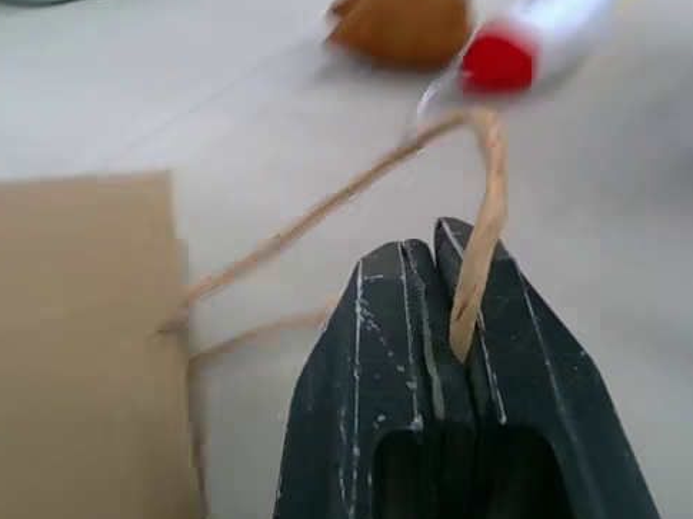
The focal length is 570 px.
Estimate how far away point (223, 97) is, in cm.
32.0
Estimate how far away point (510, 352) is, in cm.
6.1
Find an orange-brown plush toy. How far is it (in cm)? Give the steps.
Position in the image: (405, 19)
Opposite edges: (332, 15), (470, 15)
Size in pixels = 470 - 332 = 138 px
Actual size ≈ 8.4 cm
Depth = focal length · actual size / size in pixels = 570 · 8.4 / 138 = 34.7 cm
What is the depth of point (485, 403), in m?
0.057
